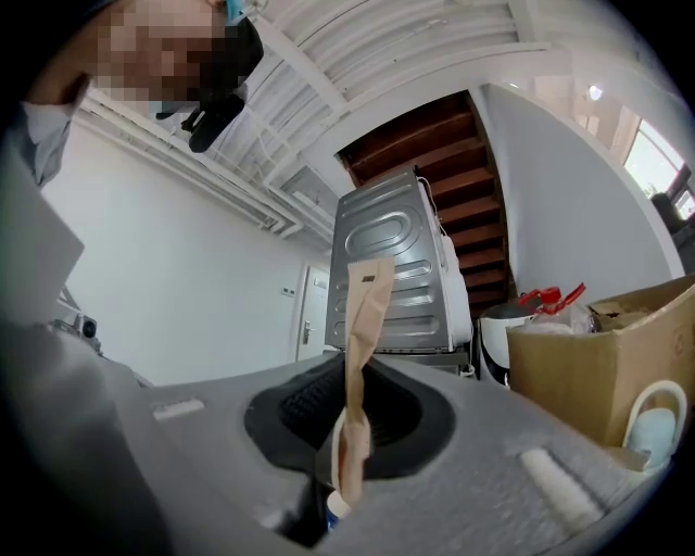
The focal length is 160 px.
### I need to know: is the paper sleeve seen at 364,325 over 5 cm from the camera? Yes or no?
yes

### Would the surface at 396,218 be farther from the viewpoint than the surface at 317,338? Yes or no?
no

### quick check: the surface at 450,135 or the surface at 337,307 closer to cam? Reply in plain English.
Depth-wise, of the surface at 450,135 and the surface at 337,307, the nearer is the surface at 337,307.

### So how far away from us is the surface at 348,137 in this picture? Reply in plain English.
The scene depth at the surface at 348,137 is 113.1 cm.

### how far away is the surface at 450,135 from the paper sleeve seen at 364,325
Reply in plain English.
Measured point to point, the paper sleeve seen at 364,325 and the surface at 450,135 are 172.7 cm apart.

### How far into the scene is the surface at 452,158, counting from the camera? Reply in plain English.
The surface at 452,158 appears at a camera distance of 109.5 cm.

### Give me the depth of the surface at 342,158. Reply in plain English.
The z-distance from the camera to the surface at 342,158 is 138.0 cm.

